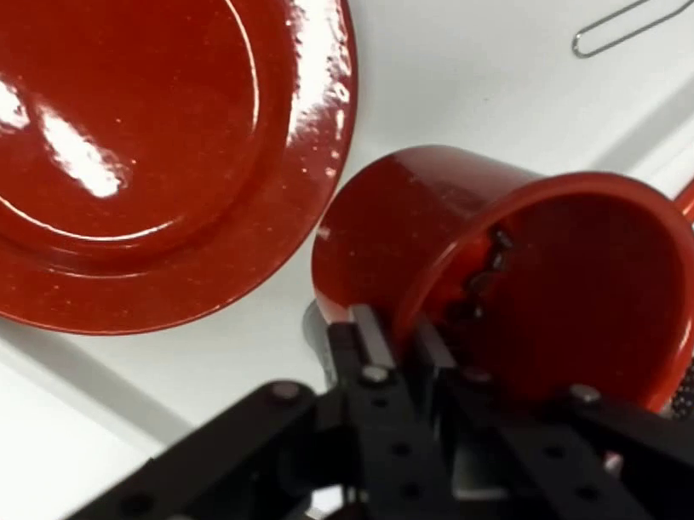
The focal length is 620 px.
1. Pixel 158,155 — depth?
0.322 metres
2. Tell me the distance from the camera to pixel 654,169.
0.370 metres
3. Please tell me the depth of pixel 498,328 as seen from the camera.
0.237 metres
4. Which object has the greater depth, pixel 470,340 or pixel 443,137?
Pixel 443,137
5. How far is it from pixel 498,328 over to pixel 470,340?
0.012 metres
6. Estimate depth: pixel 203,360.
0.383 metres
